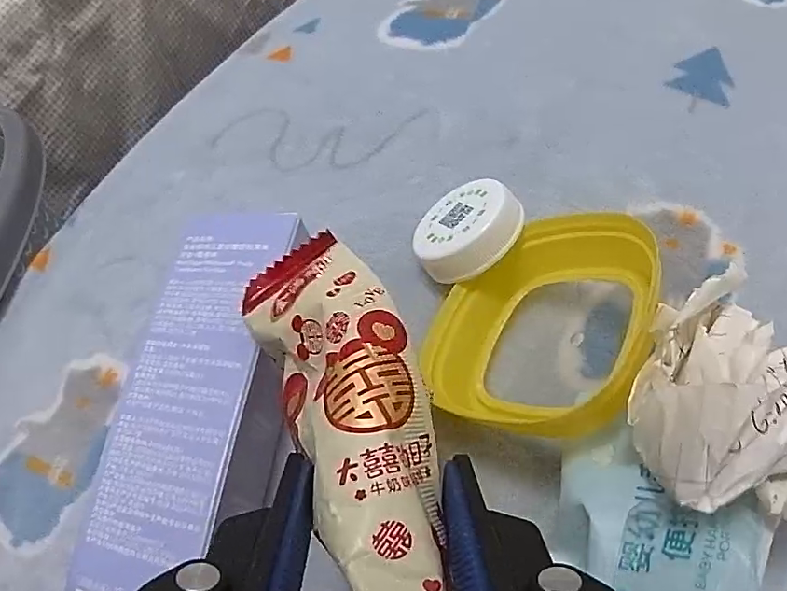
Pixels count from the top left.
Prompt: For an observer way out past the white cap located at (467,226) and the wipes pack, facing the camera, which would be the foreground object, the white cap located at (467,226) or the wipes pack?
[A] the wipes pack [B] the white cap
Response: B

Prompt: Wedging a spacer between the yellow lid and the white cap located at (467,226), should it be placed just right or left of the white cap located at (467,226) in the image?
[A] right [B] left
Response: A

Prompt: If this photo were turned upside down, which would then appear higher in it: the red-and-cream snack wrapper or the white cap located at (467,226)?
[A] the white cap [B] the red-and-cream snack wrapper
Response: B

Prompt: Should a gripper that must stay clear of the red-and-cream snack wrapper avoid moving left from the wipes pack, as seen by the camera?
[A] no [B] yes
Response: B

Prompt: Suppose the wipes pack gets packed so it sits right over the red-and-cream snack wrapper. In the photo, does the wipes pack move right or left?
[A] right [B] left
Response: B

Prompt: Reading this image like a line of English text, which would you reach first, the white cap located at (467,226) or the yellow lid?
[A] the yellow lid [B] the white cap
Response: B

